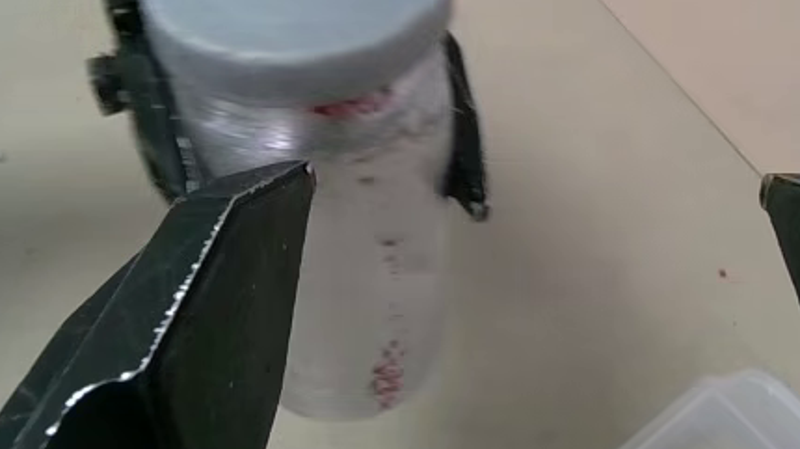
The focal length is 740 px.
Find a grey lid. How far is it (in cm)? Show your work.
Location: (276, 2)
Edges: (142, 0), (449, 0)
Apparent span = 449 − 142 = 307 px
Actual span ≈ 4.6 cm
Distance from the camera = focal length × actual span ÷ apparent span = 740 × 4.6 ÷ 307 = 11.1 cm
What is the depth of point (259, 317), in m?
0.081
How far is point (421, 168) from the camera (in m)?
0.124
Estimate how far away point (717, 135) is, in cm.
40.3
